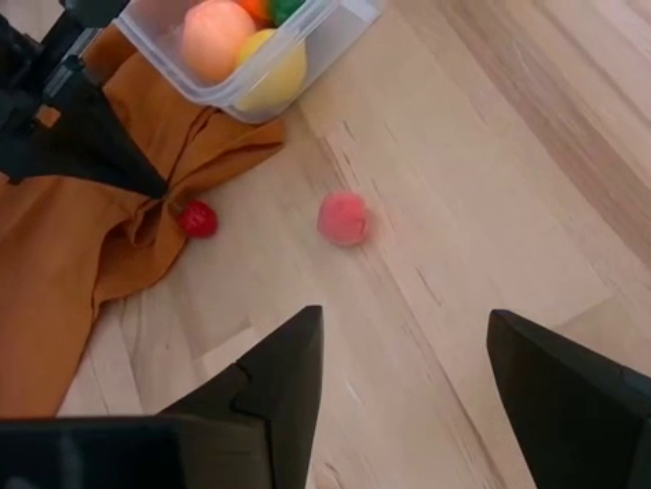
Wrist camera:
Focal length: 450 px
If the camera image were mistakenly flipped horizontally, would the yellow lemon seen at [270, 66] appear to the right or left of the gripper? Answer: right
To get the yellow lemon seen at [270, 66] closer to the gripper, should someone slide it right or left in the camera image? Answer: right
